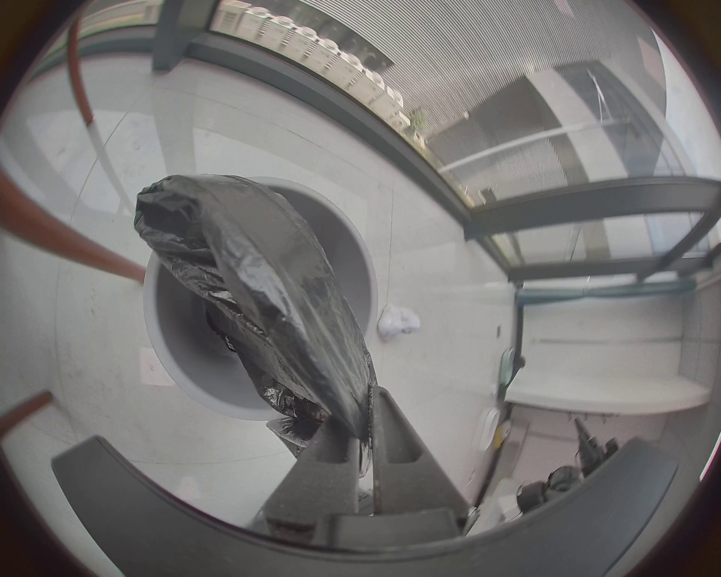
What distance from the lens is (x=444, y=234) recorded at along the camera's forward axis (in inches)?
35.01

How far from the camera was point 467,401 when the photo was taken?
108.4 cm

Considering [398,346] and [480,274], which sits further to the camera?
[480,274]

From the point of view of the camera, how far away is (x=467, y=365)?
1.058 meters

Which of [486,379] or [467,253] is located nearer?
[467,253]

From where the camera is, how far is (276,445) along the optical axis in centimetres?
35.7

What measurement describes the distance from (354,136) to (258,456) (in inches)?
36.70

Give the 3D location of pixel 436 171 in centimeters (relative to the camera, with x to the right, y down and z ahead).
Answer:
(34.5, -52.9, 76.1)

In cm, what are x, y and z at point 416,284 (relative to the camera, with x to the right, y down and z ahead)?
(21.0, -1.9, 70.7)

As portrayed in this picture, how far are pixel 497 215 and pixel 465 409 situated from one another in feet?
4.004

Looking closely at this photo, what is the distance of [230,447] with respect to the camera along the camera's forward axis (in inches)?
11.53

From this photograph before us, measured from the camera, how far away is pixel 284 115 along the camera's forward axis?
387mm

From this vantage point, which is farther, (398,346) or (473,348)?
(473,348)

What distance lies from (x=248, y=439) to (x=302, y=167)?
0.645 m

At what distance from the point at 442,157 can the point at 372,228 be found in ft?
1.599

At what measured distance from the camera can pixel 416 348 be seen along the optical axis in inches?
27.48

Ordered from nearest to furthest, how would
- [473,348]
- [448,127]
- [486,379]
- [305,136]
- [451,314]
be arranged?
[305,136]
[448,127]
[451,314]
[473,348]
[486,379]

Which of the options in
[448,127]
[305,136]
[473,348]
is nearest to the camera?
[305,136]

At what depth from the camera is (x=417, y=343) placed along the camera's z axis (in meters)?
0.703

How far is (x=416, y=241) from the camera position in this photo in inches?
28.38

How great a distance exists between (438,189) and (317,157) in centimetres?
58.1

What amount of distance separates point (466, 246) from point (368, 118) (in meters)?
0.903

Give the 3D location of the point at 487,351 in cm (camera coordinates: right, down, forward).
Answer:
(103.1, 50.1, 136.0)
